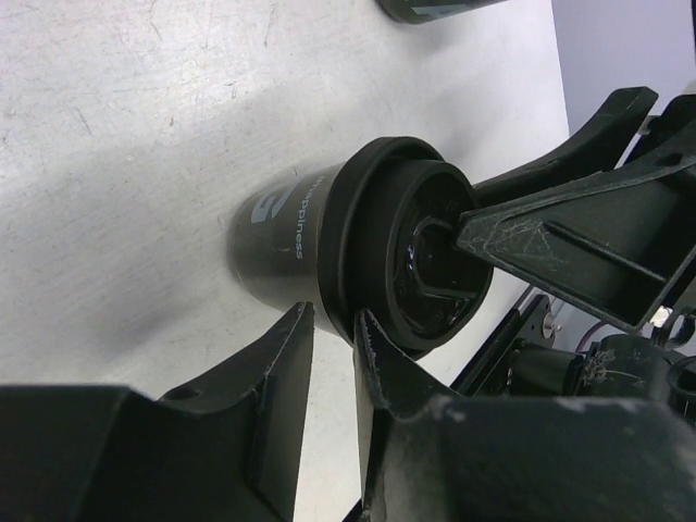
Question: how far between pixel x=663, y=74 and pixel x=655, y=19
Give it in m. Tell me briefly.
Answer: approx 0.060 metres

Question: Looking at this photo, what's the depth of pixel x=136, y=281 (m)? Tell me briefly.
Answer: Estimated at 0.189 metres.

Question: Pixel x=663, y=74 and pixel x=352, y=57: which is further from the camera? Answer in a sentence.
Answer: Pixel x=663, y=74 is the more distant one.

